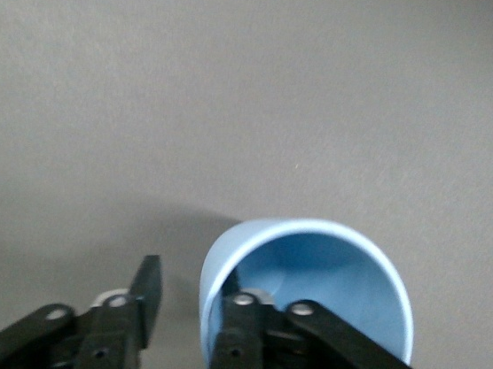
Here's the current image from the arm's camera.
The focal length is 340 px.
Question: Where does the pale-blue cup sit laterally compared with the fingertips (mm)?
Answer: 73 mm to the right to line up with the pale-blue cup.

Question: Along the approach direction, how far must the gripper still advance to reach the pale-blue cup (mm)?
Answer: About 31 mm.

